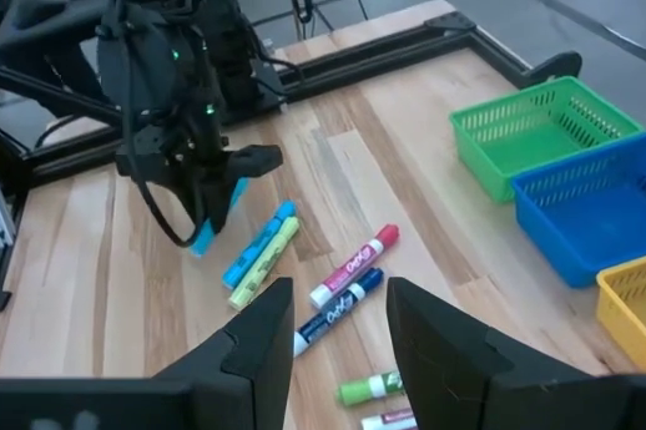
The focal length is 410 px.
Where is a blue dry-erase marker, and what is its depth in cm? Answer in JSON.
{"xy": [232, 277], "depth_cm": 42.6}
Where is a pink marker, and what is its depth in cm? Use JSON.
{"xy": [346, 274], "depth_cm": 40.0}
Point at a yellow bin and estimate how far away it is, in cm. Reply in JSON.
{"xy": [645, 286], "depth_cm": 33.1}
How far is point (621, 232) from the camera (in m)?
0.39
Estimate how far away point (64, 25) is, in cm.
87.5
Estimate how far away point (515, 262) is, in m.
0.39
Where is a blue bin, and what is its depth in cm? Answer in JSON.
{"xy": [609, 201], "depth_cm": 41.0}
